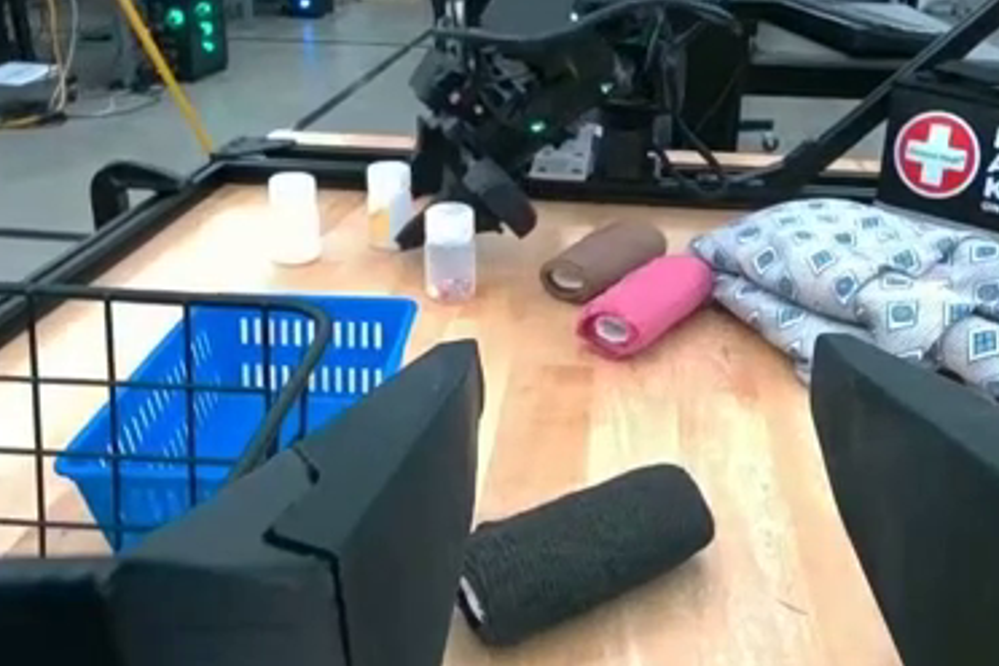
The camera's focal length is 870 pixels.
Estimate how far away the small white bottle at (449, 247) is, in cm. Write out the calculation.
True size ≈ 6.5 cm
Opposite edges: (449, 202), (449, 302)
Apparent size = 302 − 202 = 100 px
Distance from the camera = focal length × true size ÷ apparent size = 870 × 6.5 ÷ 100 = 56.5 cm
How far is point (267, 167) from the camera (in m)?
0.780
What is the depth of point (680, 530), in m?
0.339
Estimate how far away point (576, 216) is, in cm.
72.5
